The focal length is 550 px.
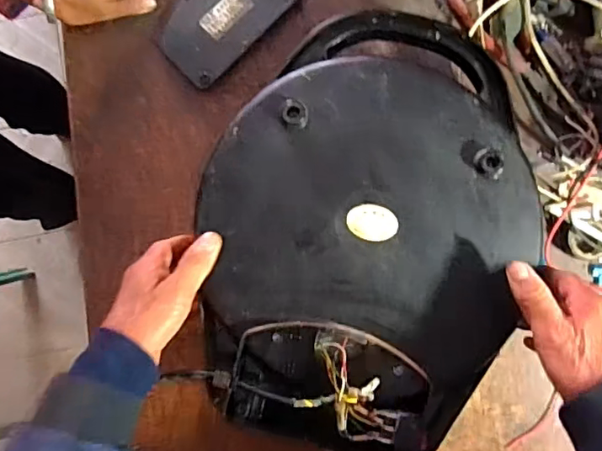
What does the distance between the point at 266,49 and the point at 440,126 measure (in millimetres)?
227

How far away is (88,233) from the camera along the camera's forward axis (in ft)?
2.00

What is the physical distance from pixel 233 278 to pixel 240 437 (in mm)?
199

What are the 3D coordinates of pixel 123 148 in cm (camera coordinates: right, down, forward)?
(-19.3, -8.5, 59.9)

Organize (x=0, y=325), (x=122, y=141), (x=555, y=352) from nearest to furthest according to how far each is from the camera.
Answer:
1. (x=555, y=352)
2. (x=122, y=141)
3. (x=0, y=325)

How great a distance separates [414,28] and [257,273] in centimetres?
28.5

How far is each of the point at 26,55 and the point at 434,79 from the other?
1552mm

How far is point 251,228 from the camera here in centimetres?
49.2

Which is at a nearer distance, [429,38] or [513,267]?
[513,267]

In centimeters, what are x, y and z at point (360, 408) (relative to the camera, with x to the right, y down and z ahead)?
(5.1, 15.3, 47.1)

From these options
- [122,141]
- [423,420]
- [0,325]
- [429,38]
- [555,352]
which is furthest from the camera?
[0,325]

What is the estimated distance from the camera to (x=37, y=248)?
148.3 centimetres

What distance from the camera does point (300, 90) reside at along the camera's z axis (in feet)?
1.63

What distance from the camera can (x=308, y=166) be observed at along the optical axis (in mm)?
489

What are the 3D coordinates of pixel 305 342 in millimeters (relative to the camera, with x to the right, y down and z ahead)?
(4, 106, 513)

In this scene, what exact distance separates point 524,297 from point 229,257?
0.25 metres

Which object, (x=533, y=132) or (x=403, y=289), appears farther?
(x=533, y=132)

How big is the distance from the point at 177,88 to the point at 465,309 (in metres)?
0.38

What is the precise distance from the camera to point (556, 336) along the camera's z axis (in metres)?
0.41

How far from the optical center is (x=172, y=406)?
0.59 meters

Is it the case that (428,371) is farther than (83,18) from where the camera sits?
No

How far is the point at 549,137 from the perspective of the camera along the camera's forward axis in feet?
1.85

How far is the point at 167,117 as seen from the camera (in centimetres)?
60.3
